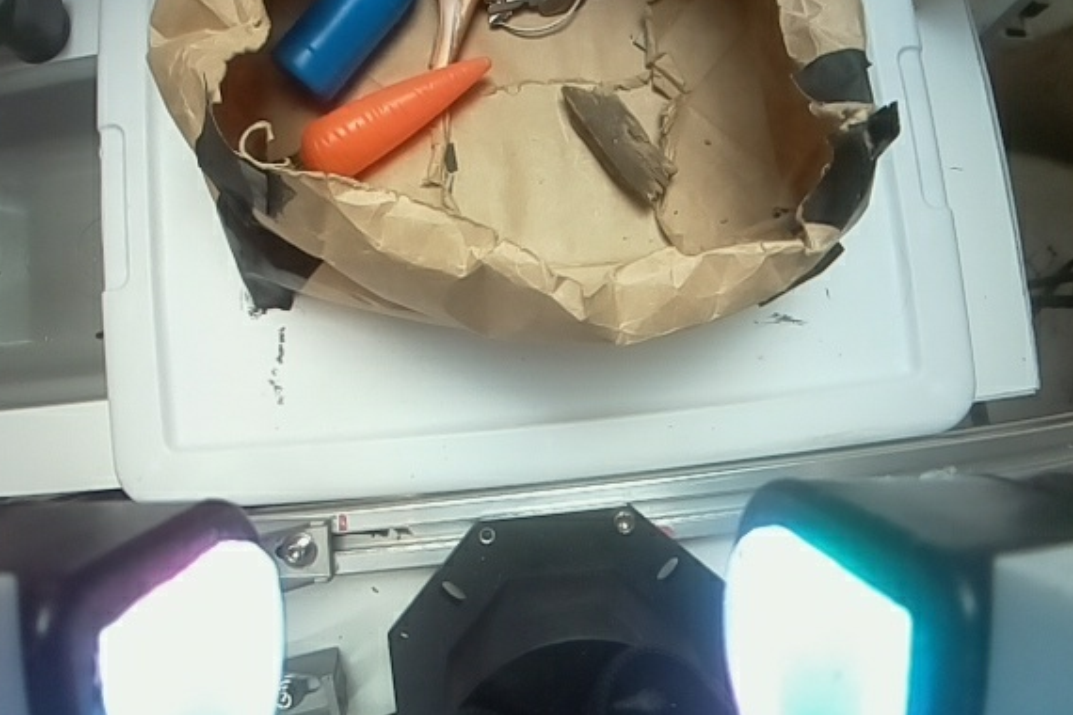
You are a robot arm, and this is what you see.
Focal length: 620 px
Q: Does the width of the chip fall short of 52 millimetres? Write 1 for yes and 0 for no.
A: 1
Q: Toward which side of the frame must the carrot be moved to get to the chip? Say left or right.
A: right
